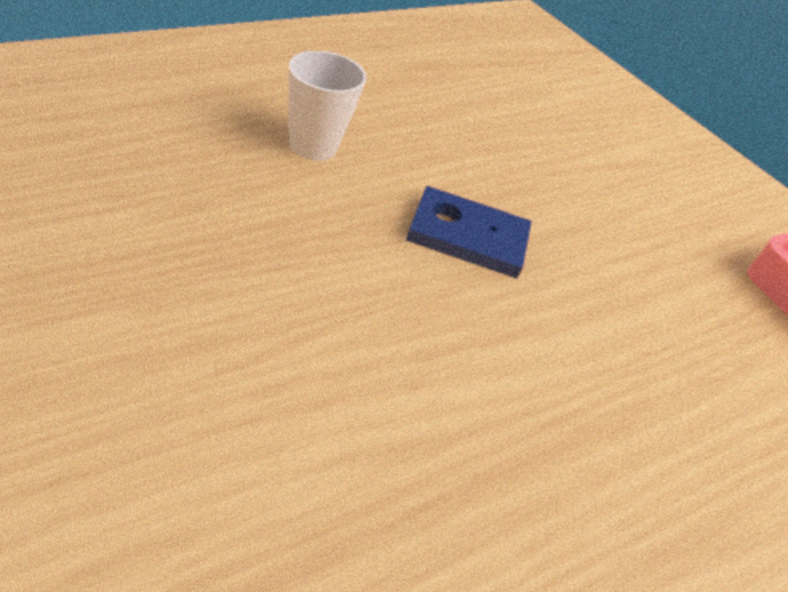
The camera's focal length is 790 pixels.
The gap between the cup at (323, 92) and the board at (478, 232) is 2.3 inches.
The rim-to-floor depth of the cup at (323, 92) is 2.0 inches.
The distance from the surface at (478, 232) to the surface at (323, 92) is 4.6 inches.
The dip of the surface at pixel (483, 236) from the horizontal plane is 2 deg.
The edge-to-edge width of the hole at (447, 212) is 0.7 inches.
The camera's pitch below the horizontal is 43 deg.
